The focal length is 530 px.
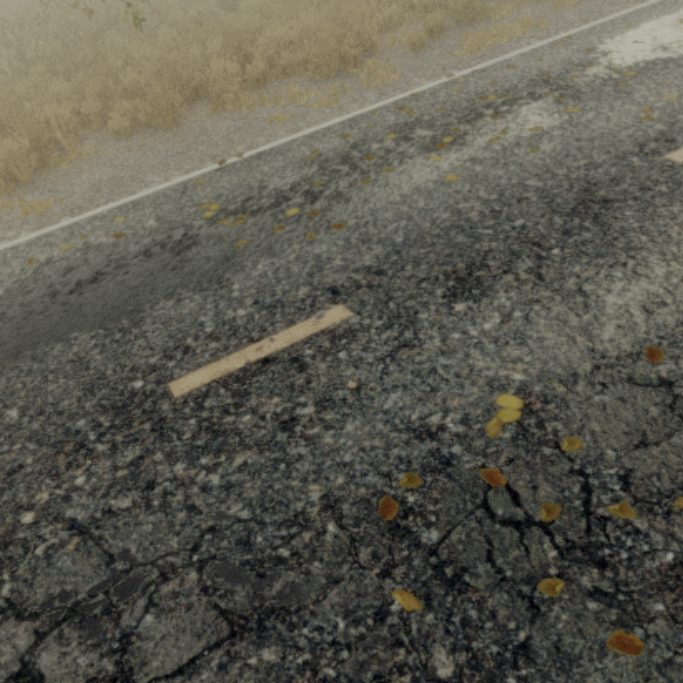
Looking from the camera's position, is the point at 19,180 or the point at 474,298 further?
the point at 19,180

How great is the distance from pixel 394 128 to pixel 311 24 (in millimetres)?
4029

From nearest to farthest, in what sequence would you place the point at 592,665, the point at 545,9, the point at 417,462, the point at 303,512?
the point at 592,665 < the point at 303,512 < the point at 417,462 < the point at 545,9

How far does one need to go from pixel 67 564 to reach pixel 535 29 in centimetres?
1046

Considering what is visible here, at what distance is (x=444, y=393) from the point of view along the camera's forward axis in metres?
3.57

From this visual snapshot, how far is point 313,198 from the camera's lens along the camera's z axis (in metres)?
5.78

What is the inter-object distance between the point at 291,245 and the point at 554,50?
18.3 feet

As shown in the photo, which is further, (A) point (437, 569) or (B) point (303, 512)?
(B) point (303, 512)

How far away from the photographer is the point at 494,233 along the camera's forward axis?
489 centimetres

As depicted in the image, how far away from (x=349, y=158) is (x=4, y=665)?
5779 millimetres

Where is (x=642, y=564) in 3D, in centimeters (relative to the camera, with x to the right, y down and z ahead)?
(147, 112, 268)

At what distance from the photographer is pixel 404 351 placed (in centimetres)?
388

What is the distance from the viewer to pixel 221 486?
123 inches

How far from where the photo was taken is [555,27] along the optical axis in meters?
9.70

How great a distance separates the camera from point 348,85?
867 cm

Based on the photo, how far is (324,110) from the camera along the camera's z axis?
8268 mm

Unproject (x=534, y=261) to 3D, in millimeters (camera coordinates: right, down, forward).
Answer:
(1497, -594, 4536)

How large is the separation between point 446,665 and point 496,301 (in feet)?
8.69

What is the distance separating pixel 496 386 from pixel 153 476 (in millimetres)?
2286

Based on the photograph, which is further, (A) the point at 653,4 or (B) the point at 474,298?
(A) the point at 653,4

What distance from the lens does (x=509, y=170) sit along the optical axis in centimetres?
572

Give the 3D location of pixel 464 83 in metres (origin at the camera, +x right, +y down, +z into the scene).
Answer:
(1.57, -3.36, 7.84)

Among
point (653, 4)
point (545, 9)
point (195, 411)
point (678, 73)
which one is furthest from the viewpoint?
point (545, 9)
